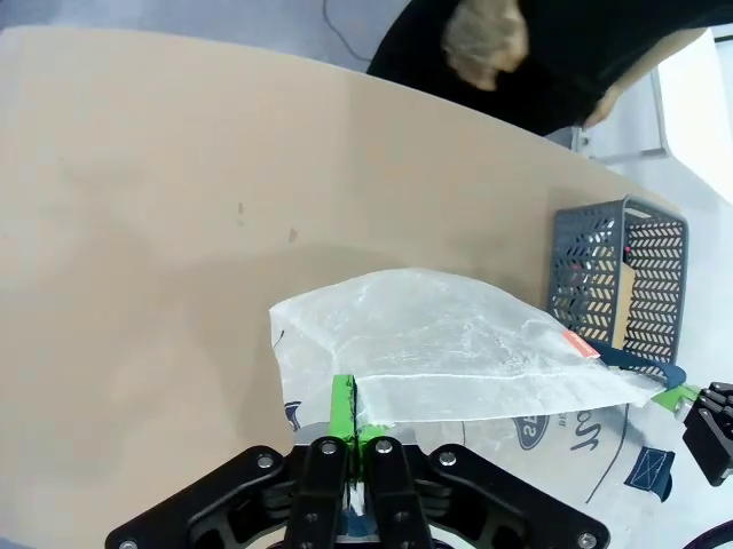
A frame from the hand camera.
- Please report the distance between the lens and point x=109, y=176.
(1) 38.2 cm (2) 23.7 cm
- (2)
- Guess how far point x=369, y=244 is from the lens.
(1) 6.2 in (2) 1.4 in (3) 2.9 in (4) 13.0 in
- (4)
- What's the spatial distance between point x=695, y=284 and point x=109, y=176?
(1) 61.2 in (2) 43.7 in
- (1)
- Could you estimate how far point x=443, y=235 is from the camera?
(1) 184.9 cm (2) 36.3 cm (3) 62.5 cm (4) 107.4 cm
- (2)
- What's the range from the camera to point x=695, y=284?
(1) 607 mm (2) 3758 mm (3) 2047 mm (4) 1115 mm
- (4)
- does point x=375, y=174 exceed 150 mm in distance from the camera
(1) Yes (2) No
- (1)
